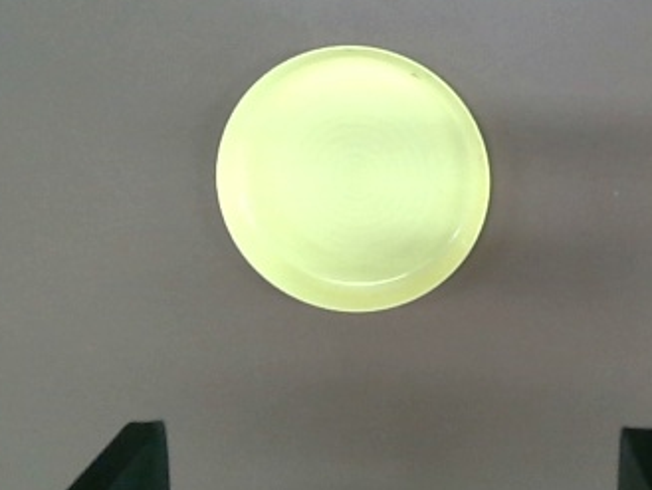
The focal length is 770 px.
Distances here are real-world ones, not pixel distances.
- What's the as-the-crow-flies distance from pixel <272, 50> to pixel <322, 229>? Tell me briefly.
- Going straight from pixel <272, 50> to pixel <322, 229> covers 0.129 meters.
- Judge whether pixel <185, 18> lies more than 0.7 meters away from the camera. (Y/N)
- N
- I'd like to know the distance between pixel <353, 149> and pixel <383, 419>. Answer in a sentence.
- Taking depth into account, pixel <353, 149> and pixel <383, 419> are 0.206 meters apart.
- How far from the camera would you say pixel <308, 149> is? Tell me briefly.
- From the lens, pixel <308, 149> is about 0.537 meters away.
